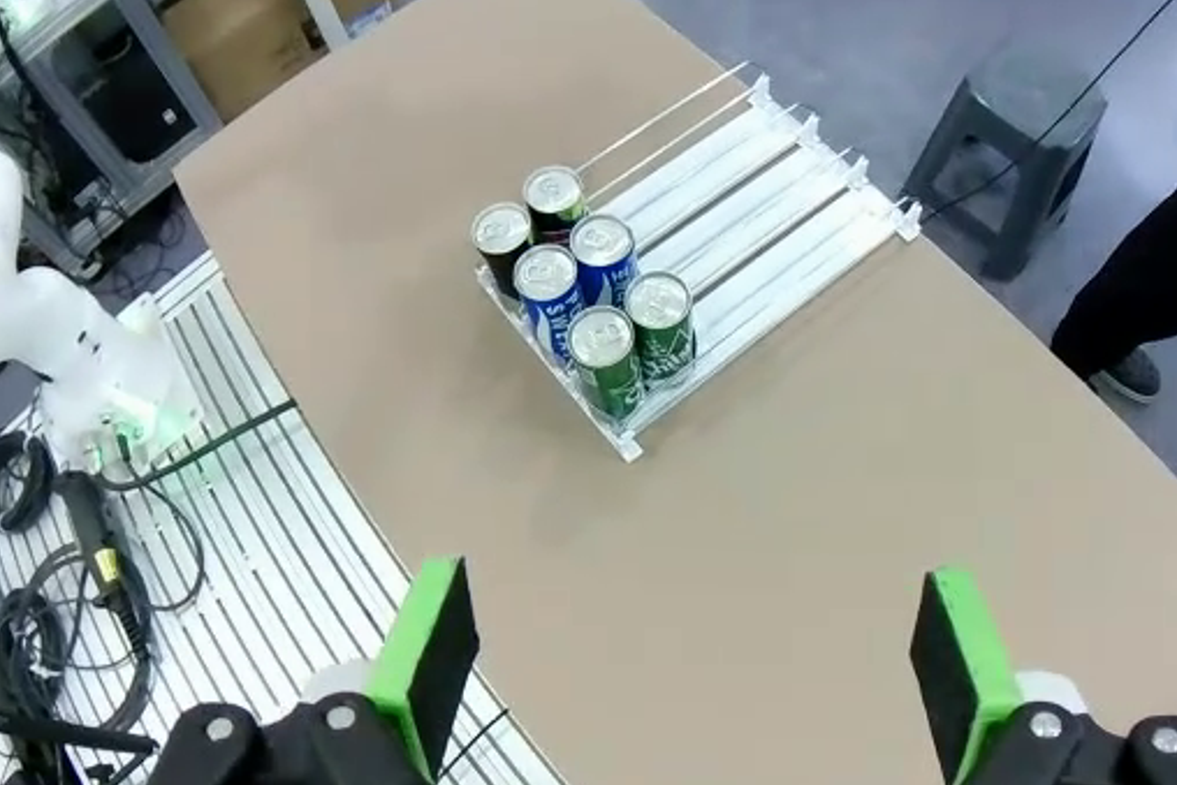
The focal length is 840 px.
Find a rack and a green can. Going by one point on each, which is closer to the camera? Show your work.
Rack: pixel (761, 216), depth: about 83.6 cm
Green can: pixel (659, 302), depth: about 64.6 cm
Depths: 64.6 < 83.6
Closer to the camera: green can
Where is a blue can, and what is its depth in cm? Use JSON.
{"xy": [601, 239], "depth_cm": 66.9}
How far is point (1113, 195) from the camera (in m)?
1.905
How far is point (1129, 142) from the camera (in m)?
1.976
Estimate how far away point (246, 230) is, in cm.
86.7
